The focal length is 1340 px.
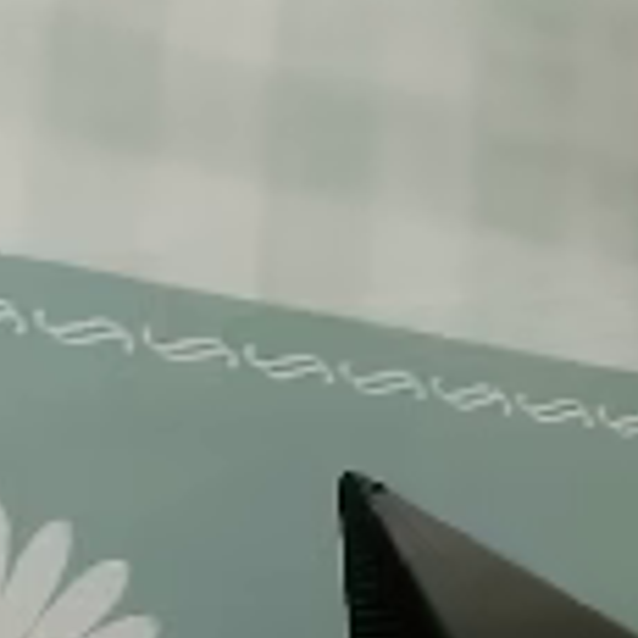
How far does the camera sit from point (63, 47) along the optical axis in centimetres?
39.5

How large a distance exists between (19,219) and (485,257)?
0.535 feet

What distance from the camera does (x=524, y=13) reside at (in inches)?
18.93

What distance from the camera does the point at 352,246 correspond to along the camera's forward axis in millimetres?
435

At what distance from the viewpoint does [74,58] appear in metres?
0.40

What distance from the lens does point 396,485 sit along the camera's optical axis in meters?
0.43

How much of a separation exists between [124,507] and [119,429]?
0.075 feet

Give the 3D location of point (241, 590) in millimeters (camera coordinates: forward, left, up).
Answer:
(401, 23, -82)

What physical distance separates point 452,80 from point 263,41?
7.2 centimetres

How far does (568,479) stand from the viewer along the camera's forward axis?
46.5cm

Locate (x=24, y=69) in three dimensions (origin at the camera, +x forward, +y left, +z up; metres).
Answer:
(0.389, 0.087, 0.074)

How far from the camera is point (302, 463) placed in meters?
0.42

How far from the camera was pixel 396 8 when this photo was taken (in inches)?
17.92

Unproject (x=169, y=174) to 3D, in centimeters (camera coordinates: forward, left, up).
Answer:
(40.7, 4.6, 4.4)

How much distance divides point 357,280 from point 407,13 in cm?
9.5

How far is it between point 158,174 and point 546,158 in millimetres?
148

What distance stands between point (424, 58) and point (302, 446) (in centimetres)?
14.1

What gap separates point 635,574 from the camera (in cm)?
47.4
